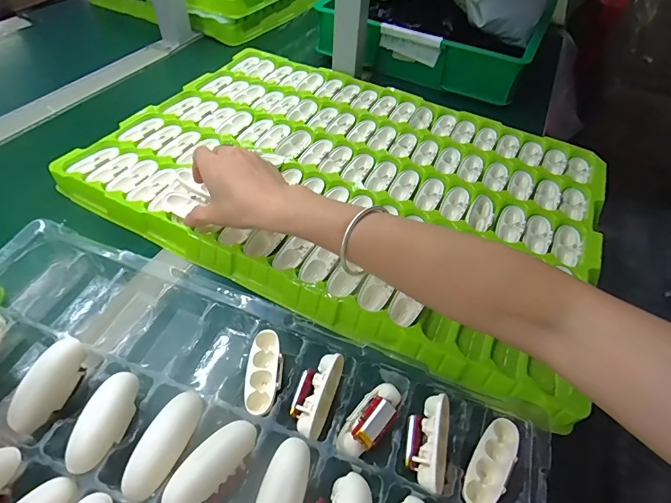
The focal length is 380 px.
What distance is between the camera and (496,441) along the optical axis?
0.27 m

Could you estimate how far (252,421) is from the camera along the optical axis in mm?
270

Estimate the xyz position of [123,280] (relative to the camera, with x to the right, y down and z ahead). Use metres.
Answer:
(-0.193, 0.027, 0.351)

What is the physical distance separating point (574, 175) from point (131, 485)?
57.9 centimetres

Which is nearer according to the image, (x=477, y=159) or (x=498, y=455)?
(x=498, y=455)

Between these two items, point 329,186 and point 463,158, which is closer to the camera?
point 329,186

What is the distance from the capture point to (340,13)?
55.8 centimetres

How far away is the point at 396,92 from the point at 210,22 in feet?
1.30

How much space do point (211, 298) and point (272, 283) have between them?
0.195 feet

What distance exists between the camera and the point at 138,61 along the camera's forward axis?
0.68m

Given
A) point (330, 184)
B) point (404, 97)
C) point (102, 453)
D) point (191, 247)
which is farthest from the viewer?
point (404, 97)

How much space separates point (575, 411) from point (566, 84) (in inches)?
40.40

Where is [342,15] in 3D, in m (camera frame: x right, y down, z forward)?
(0.011, -0.342, 0.556)

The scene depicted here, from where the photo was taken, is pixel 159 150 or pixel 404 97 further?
pixel 404 97

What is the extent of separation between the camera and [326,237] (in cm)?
29.4

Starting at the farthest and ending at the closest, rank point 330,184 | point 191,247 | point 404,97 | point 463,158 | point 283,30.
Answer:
point 283,30 → point 404,97 → point 463,158 → point 330,184 → point 191,247

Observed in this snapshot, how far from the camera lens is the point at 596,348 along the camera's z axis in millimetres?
214

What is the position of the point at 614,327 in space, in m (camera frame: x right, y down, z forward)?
(0.155, 0.042, 0.213)

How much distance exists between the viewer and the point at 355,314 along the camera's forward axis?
1.108 feet

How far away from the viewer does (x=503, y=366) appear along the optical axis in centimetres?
33.2

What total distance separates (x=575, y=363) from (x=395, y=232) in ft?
0.44

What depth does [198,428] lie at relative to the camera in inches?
10.33

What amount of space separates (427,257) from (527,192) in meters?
0.28
